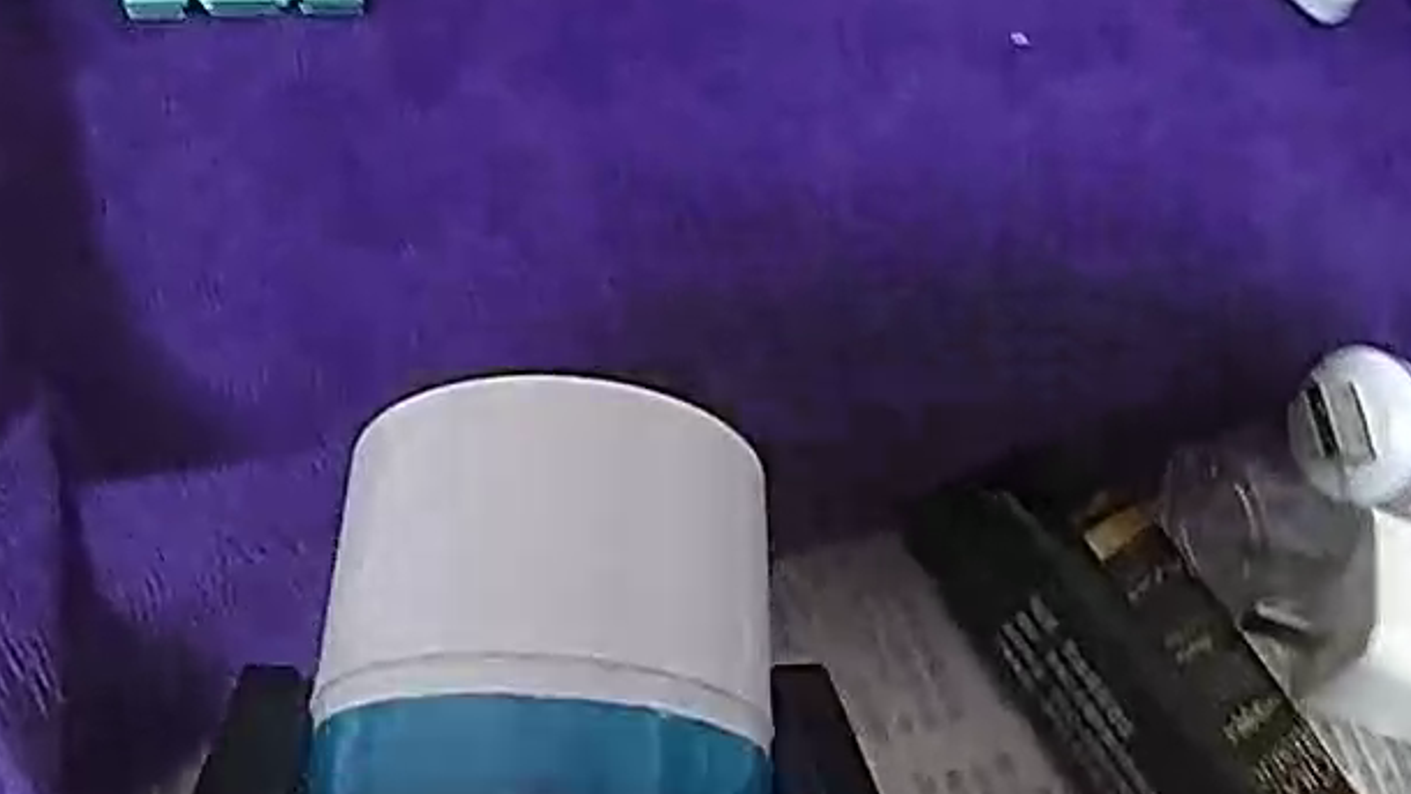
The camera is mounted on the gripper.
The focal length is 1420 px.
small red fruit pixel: Can't see any small red fruit
the purple towel at x=718, y=35 depth (cm): 24.9
pale cap pixel: x=547, y=542
